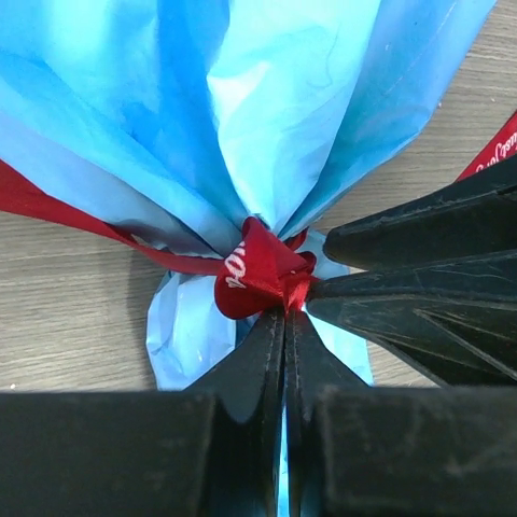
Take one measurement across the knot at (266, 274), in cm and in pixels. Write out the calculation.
Actual span ≈ 2.7 cm
Endpoints: (223, 262), (309, 286)
Span in the image = √((309 - 223)² + (286 - 262)²) = 89 px
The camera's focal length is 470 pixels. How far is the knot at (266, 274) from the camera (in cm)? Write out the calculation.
Depth = focal length × actual span / span in the image = 470 × 2.7 / 89 = 14.3 cm
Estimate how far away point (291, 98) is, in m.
0.14
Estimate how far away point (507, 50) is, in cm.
27.8
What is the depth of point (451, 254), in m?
0.15
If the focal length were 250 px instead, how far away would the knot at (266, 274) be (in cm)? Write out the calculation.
Depth = focal length × actual span / span in the image = 250 × 2.7 / 89 = 7.6 cm
